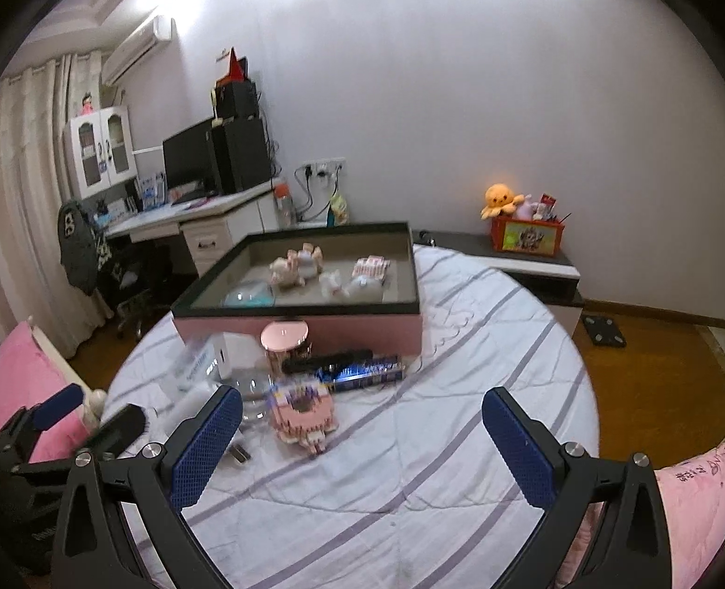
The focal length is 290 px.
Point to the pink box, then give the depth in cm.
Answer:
(366,329), 26.2 cm

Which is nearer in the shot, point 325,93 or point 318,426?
point 318,426

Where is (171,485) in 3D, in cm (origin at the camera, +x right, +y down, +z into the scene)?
(-5.0, 4.9, 5.0)

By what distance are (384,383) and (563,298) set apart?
1153 mm

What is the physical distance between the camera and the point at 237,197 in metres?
1.14

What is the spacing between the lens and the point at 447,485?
0.15 metres

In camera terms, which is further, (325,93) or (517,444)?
(325,93)

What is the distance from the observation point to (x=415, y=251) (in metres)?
0.47

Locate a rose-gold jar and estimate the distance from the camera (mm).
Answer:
(284, 341), 237 mm

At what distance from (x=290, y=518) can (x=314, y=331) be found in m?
0.17

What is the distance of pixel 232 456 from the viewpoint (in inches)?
7.22

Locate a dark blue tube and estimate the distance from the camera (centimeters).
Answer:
[361, 369], 24.8 centimeters

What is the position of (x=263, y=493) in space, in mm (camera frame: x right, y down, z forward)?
(-70, 139, 159)

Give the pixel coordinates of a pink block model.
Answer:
(303,415)

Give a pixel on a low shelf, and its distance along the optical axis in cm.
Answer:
(529, 264), 105.6 cm

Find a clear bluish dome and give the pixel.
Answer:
[249, 297]

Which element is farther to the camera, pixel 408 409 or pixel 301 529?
pixel 408 409

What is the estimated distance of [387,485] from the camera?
163 mm

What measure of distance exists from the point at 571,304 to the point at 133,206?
3097 mm

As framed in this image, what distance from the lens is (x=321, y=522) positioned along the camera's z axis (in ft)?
0.46

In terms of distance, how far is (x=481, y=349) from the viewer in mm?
266

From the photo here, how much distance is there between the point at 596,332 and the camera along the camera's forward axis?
3.829ft

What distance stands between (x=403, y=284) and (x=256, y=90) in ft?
5.08
